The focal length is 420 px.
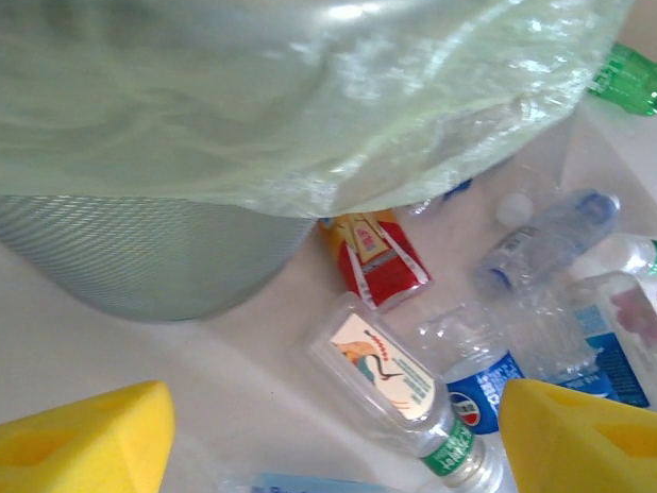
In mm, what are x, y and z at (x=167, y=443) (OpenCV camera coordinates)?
(-36, 44, 94)

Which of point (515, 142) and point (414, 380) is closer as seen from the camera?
point (515, 142)

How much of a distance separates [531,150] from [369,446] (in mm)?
305

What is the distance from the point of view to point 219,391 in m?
0.292

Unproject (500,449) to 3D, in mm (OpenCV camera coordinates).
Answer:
(127, 150, 306)

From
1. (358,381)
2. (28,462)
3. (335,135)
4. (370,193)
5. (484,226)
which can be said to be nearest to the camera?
(28,462)

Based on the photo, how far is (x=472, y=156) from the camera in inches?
4.87

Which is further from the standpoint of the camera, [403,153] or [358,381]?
[358,381]

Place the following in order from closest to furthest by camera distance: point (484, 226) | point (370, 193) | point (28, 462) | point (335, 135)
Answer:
point (28, 462), point (335, 135), point (370, 193), point (484, 226)

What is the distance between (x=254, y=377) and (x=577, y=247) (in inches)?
11.68

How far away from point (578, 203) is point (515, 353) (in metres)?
0.159

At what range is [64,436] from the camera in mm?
69

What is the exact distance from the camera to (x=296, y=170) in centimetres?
11.0

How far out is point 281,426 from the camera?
29.4 cm

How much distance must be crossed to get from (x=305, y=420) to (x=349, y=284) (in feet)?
0.337

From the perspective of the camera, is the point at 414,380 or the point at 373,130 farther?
the point at 414,380

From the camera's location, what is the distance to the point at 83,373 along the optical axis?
27.5 cm

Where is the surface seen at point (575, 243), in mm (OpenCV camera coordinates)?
(218, -2, 366)

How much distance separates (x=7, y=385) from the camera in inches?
10.27

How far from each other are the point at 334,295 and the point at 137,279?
17.8cm

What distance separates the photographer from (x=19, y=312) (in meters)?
0.278

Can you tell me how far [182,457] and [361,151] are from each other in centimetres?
25.1

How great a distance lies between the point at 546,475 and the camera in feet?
0.246
